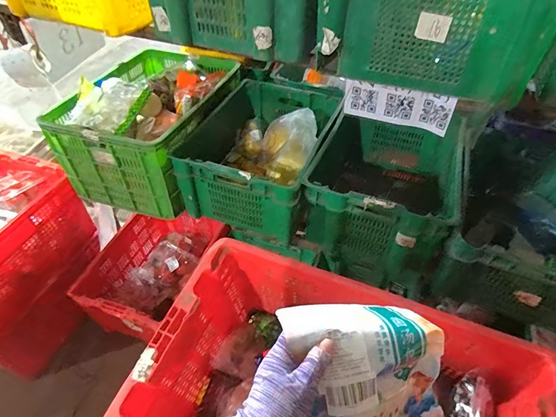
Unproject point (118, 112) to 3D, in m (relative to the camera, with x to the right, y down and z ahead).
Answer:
(-0.471, -0.282, 1.084)

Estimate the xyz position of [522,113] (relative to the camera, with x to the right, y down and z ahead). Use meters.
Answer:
(0.760, -0.295, 1.118)

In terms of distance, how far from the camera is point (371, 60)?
67.3cm

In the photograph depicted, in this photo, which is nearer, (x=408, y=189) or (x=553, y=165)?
(x=553, y=165)

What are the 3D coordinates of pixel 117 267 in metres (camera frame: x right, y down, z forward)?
(-0.666, 0.244, 1.512)

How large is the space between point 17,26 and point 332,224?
1118mm

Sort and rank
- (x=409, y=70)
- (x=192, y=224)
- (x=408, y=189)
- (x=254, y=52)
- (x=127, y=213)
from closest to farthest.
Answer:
(x=409, y=70) < (x=254, y=52) < (x=408, y=189) < (x=192, y=224) < (x=127, y=213)

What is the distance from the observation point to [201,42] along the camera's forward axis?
2.766 ft

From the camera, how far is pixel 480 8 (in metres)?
0.56

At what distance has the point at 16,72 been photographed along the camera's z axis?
1149mm

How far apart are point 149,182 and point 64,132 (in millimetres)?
282

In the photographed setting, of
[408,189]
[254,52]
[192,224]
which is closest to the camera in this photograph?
[254,52]

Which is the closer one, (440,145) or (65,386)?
(440,145)

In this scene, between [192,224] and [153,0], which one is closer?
[153,0]

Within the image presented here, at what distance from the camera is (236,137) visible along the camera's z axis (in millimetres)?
1415

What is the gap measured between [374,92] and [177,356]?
657mm

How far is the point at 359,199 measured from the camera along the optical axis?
91.8 cm

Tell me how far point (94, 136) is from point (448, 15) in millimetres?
947

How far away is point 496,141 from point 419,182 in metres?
0.29

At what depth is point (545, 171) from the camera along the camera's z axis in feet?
3.76

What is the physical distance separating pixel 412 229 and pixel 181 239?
45.71 inches

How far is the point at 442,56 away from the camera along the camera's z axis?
62.0 centimetres

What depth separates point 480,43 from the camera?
0.58 m
